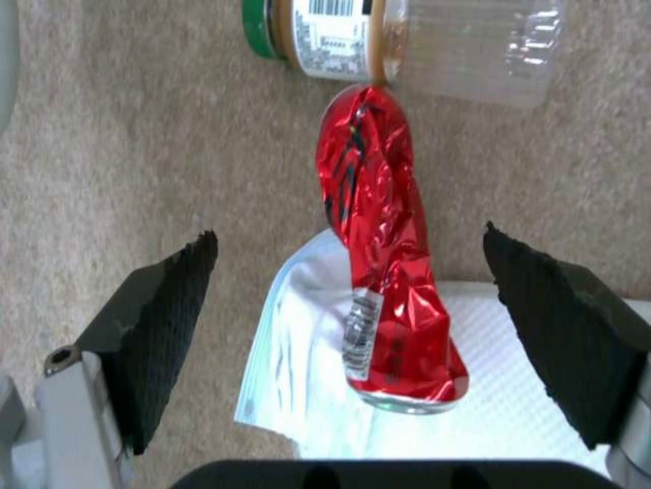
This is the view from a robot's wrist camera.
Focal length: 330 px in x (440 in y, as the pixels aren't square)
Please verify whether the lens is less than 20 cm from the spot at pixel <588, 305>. yes
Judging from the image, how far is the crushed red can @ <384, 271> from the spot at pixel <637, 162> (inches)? 5.4 in
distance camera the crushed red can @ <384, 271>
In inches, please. 6.1 in
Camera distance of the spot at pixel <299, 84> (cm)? 23.4 cm
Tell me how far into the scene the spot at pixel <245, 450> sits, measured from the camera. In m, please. 0.261 m
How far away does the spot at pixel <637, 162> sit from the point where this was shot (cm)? 16.6 cm
